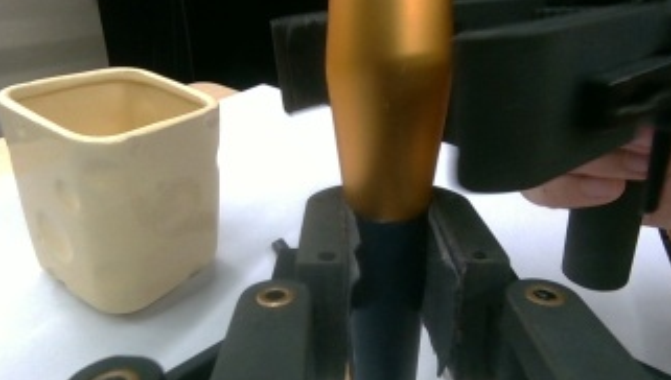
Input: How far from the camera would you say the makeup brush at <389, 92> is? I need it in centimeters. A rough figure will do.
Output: 7 cm
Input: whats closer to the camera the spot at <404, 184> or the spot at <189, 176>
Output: the spot at <404, 184>
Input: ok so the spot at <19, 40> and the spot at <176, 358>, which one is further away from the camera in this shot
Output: the spot at <19, 40>
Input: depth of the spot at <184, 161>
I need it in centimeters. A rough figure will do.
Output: 23 cm
